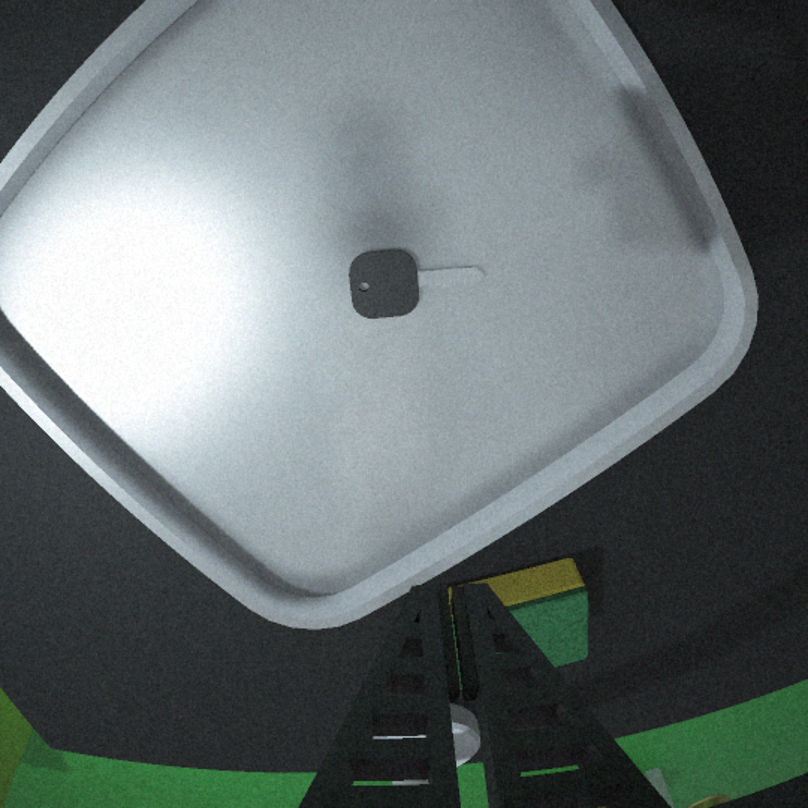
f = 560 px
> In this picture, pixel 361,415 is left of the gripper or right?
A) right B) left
B
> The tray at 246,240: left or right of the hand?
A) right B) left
B
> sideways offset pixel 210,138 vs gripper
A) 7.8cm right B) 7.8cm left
B
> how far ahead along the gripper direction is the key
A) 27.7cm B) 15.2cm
B
